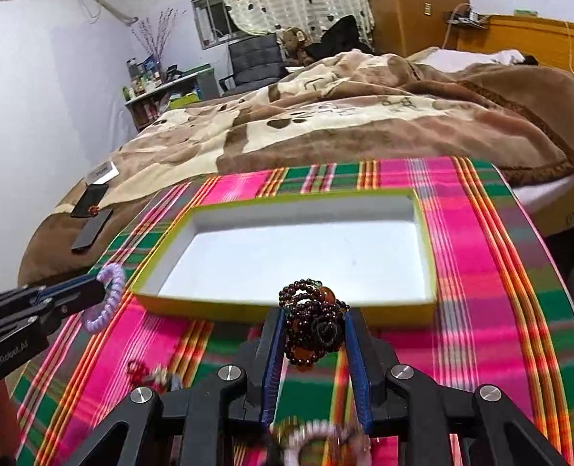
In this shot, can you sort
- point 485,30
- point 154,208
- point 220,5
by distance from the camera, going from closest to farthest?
1. point 154,208
2. point 485,30
3. point 220,5

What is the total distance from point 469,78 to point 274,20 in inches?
80.11

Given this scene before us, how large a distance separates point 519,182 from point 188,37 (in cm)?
281.3

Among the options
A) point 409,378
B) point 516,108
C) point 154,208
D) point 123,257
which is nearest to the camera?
point 409,378

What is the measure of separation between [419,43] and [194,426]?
6.967 ft

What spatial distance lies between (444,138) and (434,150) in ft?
0.274

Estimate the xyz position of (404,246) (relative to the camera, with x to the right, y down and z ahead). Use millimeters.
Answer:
(113, 13, 268)

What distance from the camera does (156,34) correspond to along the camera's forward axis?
6.883 ft

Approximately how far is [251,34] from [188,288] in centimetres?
260.0

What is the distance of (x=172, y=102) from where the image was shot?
214.1cm

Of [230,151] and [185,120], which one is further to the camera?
[185,120]

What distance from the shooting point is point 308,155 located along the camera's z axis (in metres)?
0.644

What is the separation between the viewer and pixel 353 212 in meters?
0.319

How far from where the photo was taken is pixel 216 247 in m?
0.344

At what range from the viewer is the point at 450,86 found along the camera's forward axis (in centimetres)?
79.1

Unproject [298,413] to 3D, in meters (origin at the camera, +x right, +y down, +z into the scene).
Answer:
(0.005, 0.121, 0.171)

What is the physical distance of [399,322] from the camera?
19.8 centimetres

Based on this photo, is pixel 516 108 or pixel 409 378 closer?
pixel 409 378

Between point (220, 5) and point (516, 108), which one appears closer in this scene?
point (516, 108)

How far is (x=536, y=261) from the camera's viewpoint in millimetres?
204

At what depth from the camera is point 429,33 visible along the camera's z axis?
142.8cm

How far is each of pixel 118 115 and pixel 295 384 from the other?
256.7 cm

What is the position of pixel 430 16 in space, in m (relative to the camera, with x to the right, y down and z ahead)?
(0.891, -1.439, 1.353)
